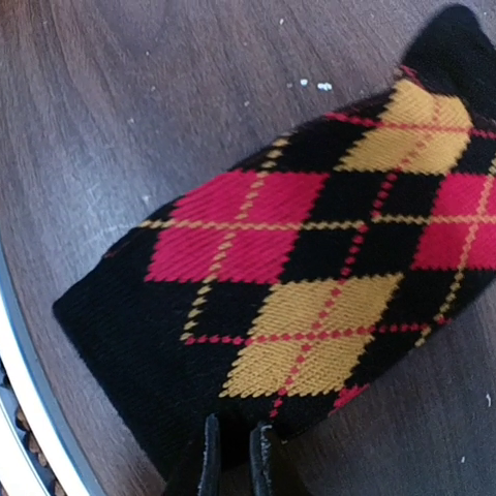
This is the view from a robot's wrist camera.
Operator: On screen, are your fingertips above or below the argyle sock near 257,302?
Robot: below
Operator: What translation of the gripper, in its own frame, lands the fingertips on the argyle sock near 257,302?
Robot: right: 6 mm, up: 35 mm, forward: 18 mm
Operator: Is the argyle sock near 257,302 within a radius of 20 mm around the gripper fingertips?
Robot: no
